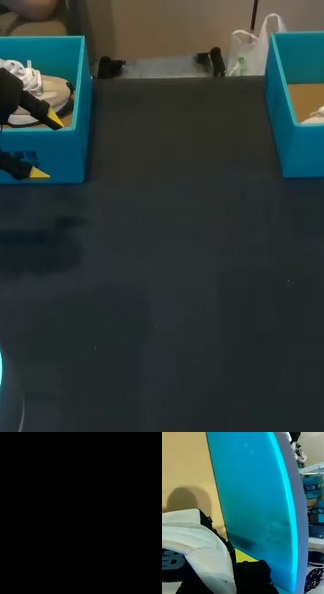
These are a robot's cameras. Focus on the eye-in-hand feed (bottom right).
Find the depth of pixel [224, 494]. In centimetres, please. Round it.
Approx. 18cm
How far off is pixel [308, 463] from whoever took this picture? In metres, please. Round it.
Approx. 1.77m
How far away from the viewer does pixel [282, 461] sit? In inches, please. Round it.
Approx. 4in
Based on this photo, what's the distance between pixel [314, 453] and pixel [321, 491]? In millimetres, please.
Approx. 966mm
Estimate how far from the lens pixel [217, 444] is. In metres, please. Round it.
Approx. 0.16m
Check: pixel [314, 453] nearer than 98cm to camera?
No
